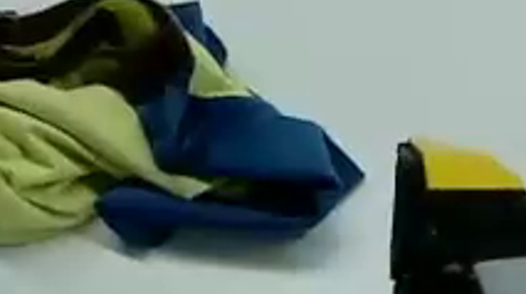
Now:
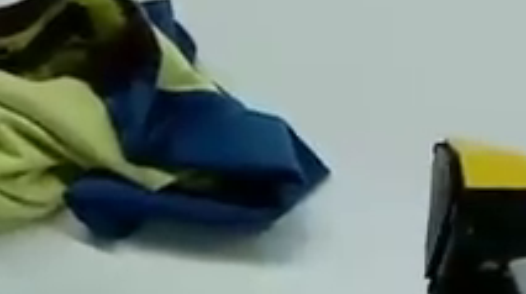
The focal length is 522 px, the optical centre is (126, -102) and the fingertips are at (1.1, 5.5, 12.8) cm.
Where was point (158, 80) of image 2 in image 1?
[190, 87]
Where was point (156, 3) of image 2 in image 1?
[185, 7]
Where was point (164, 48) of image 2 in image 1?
[196, 53]
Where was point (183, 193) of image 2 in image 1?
[217, 202]
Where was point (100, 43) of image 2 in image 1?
[130, 50]
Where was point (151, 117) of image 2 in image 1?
[184, 124]
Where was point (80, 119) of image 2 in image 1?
[111, 128]
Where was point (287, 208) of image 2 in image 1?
[323, 215]
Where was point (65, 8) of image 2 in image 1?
[94, 15]
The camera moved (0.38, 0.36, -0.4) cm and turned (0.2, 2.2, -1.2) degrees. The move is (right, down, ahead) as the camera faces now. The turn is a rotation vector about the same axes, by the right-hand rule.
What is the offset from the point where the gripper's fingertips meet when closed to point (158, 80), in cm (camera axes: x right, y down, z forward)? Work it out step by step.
In image 1: (190, 87)
Lens distortion: small
With the camera's turn undone = (190, 87) rotated by (-0.2, -2.2, 1.2) degrees = (166, 89)
Shift in y = 89 - 80 = 9 px, too small to triangulate
Depth ~ 25.4 cm
Right of the camera ~ 1.6 cm
Down from the camera ~ 9.3 cm
From the fingertips = (right, down, depth) - fingertips = (1.6, 9.3, 25.4) - (1.1, 5.5, 12.8) = (0.5, 3.8, 12.6) cm
Between the fingers? no
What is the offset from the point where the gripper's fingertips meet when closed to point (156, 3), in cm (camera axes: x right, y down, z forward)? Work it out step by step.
In image 1: (185, 7)
Lens distortion: small
With the camera's turn undone = (185, 7) rotated by (-0.2, -2.2, 1.2) degrees = (163, 10)
Shift in x = 163 - 156 = 7 px, too small to triangulate
Depth ~ 32.6 cm
Right of the camera = (x - centre x) * depth / focal length = (156 - 126) * 32.6 / 522 = 1.9 cm
Down from the camera = (y - centre y) * depth / focal length = (3 - (-102)) * 32.6 / 522 = 6.6 cm
From the fingertips = (right, down, depth) - fingertips = (1.9, 6.6, 32.6) - (1.1, 5.5, 12.8) = (0.8, 1.1, 19.8) cm
Between the fingers? no
